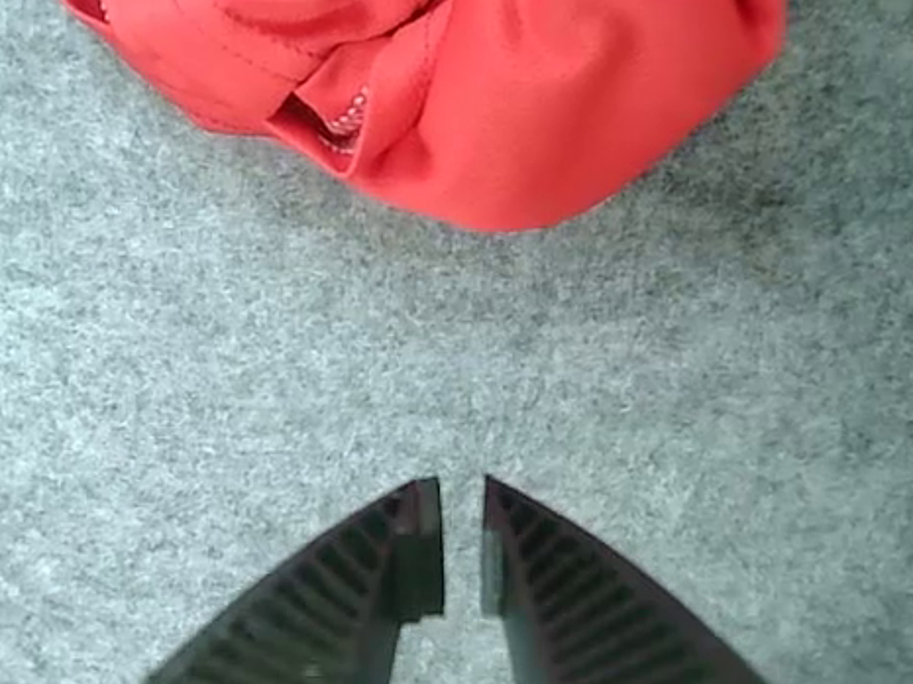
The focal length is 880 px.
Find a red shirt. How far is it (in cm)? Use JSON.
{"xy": [458, 42], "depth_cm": 15.6}
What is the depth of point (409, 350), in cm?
21.7
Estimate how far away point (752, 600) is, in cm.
22.8
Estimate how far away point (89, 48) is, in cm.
20.2
